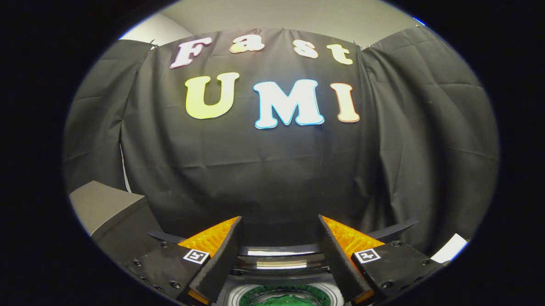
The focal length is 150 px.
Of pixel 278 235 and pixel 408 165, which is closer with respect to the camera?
pixel 408 165

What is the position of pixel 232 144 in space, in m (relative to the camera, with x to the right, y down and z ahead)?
(-0.197, -0.048, 0.721)

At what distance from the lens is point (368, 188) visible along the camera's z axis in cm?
76.7

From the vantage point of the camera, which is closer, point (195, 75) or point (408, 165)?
point (408, 165)

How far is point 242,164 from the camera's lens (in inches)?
28.31

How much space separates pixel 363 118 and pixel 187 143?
1019 millimetres

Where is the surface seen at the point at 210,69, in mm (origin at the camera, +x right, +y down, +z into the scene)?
(-386, -583, 717)

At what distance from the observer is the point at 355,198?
810mm

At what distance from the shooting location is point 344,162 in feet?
2.491

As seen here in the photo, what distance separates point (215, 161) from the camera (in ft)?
2.343

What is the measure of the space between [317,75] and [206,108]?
2.201 ft

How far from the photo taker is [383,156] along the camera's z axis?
0.635 m

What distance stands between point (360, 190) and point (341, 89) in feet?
2.382

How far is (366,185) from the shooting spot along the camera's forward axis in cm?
77.5

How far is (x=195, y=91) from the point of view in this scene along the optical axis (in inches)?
27.80

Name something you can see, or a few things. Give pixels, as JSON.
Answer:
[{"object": "washing machine", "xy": [283, 264]}, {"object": "pale ceiling", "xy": [283, 10]}]

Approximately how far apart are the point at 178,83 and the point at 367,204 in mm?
1471

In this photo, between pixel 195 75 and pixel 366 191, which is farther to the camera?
pixel 366 191
